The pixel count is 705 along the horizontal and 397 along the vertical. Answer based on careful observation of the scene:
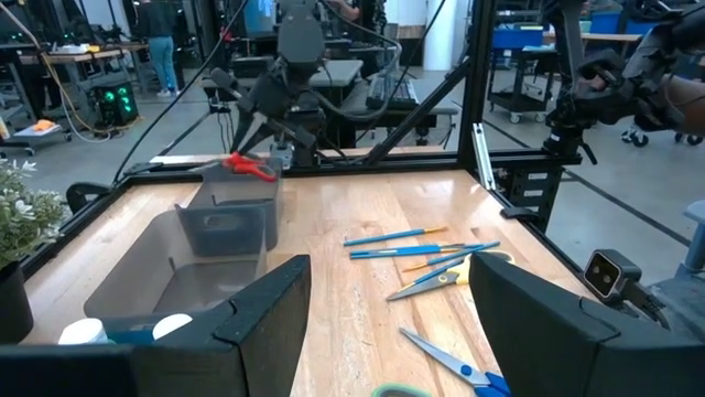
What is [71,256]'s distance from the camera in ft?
1.687

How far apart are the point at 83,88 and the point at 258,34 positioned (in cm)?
380.2

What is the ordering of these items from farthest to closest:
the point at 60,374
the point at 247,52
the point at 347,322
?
the point at 247,52
the point at 347,322
the point at 60,374

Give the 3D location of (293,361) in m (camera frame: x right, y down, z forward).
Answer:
(-0.015, 0.039, 0.087)

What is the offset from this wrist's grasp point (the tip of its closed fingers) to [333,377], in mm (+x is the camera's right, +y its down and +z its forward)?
(-31, 147, 226)

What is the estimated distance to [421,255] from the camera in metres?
0.512

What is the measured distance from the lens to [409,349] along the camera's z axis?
1.194ft

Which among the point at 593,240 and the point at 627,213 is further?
the point at 627,213

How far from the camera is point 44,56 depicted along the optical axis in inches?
133.09

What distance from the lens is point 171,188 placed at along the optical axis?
72.1cm

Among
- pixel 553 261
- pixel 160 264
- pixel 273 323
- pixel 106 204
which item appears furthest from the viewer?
pixel 106 204

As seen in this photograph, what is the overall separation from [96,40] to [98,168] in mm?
2196

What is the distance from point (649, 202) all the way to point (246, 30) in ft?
8.844

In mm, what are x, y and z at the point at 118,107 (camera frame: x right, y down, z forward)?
(-2640, -1050, 3934)

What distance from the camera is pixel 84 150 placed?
3.370m

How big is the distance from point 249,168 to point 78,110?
4373 mm

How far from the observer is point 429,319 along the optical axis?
0.401 metres

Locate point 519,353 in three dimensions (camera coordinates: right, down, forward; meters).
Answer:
(0.037, 0.034, 0.080)

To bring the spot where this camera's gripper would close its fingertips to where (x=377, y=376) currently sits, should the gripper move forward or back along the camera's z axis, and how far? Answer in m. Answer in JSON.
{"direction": "forward", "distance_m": 0.227}

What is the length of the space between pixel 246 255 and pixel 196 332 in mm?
462

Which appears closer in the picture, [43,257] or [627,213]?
[43,257]

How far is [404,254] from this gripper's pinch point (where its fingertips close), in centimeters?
41.1

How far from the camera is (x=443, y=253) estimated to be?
516 millimetres

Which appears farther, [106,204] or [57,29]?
[57,29]

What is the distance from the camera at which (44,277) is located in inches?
18.53

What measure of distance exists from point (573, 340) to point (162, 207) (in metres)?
0.703

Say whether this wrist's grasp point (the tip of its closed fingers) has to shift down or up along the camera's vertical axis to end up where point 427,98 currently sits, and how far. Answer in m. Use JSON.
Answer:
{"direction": "up", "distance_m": 0.232}
